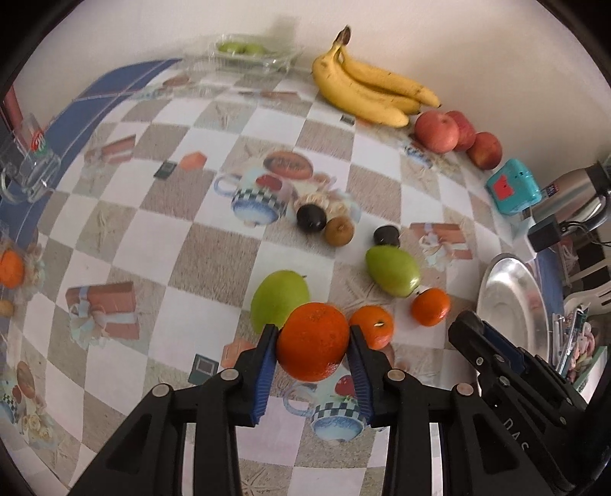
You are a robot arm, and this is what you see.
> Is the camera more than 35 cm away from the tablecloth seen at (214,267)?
Nope
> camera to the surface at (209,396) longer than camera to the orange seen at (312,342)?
Nope
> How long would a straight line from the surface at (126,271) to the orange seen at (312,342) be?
Approximately 17.7 cm
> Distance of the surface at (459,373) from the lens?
Approximately 19.7 cm
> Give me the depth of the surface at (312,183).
Approximately 22.9 cm
